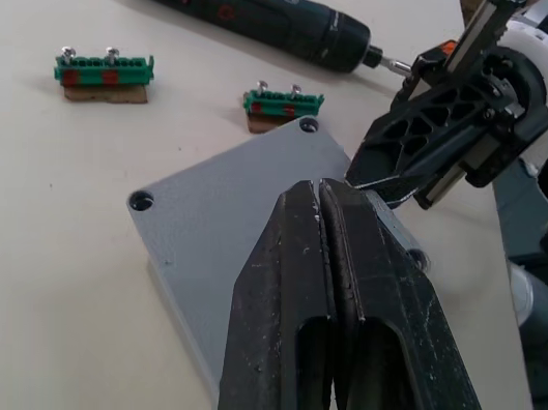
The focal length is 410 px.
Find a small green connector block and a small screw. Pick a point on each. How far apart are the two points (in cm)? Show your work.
Small green connector block: pixel (74, 72), depth ≈ 20.4 cm
Small screw: pixel (68, 53), depth ≈ 19.8 cm
Offset in the image plane ≈ 0.8 cm
Depth offset = 20.4 - 19.8 = 0.6 cm
Total distance = √(offset in the image plane² + depth offset²) = √(0.8² + 0.6²) = 1.0 cm
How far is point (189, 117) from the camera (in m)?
0.231
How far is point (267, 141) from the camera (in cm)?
15.6
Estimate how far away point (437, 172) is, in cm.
15.2
